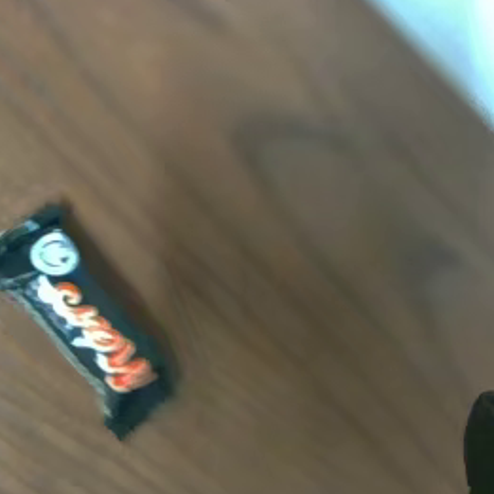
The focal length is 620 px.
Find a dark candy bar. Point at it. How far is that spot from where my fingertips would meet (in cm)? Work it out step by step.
Where the fingertips would meet: at (157, 444), depth: about 9.5 cm
Dark candy bar: at (36, 267), depth: about 21.4 cm
Forward = object depth - fingertip depth = 21.4 - 9.5 = 11.9 cm
Right of the fingertips: about -4.2 cm
Down from the fingertips: about -1.8 cm
Straight-line distance = sqrt(forward^2 + right^2 + down^2) = sqrt(11.9^2 + (-4.2)^2 + (-1.8)^2) = 12.7 cm
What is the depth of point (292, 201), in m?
0.262
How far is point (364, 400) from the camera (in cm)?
26.1
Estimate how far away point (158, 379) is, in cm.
23.3
